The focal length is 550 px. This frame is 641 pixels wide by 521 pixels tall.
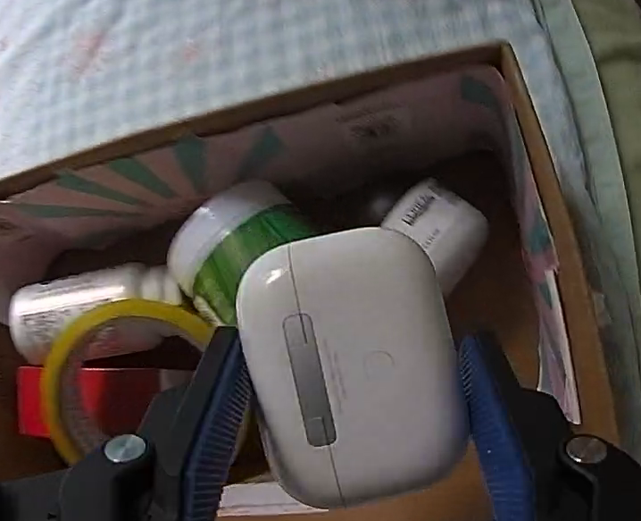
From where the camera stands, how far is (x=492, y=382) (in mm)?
94

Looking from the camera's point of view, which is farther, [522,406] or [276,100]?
[276,100]

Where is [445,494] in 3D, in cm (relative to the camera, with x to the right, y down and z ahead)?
(4.3, 8.4, 17.8)

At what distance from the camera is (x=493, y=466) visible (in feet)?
0.28

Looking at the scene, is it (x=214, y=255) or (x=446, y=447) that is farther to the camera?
(x=214, y=255)

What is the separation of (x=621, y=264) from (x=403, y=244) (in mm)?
184

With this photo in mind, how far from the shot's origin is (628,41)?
0.881 ft

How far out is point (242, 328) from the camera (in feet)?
0.35

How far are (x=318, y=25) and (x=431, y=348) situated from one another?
26.3 cm

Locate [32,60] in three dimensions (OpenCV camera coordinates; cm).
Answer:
(-23.8, -15.6, 38.0)

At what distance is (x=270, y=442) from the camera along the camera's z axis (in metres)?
0.11

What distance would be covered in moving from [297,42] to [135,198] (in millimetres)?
138

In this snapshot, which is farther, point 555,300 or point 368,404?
point 555,300

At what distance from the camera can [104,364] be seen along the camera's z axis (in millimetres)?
283

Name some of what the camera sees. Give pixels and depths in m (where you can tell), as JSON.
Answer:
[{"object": "white case", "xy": [354, 362], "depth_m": 0.103}, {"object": "green-labelled bottle", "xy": [253, 251]}]

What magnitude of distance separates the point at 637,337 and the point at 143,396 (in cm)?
24.5

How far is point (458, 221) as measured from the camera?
8.73 inches

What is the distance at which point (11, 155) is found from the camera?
1.213 ft
